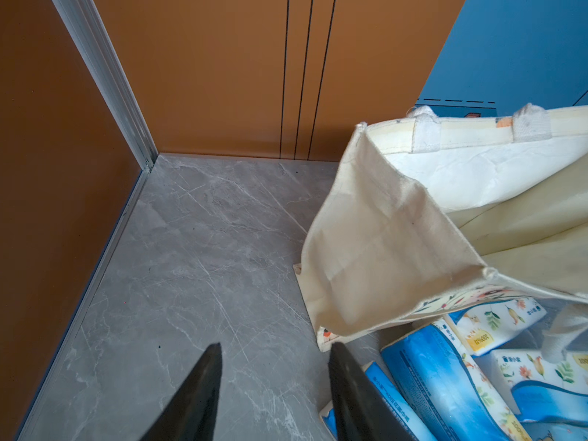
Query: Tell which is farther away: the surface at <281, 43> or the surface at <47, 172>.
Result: The surface at <281, 43> is deeper.
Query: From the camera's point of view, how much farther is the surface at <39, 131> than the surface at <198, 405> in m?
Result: Estimated 0.274 meters.
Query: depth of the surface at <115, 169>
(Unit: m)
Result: Somewhere near 0.501 meters.
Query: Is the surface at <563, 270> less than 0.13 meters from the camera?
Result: No
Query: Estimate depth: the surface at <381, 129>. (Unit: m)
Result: Roughly 0.228 meters from the viewpoint.
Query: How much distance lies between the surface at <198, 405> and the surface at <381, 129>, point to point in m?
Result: Around 0.230 meters, point to point.
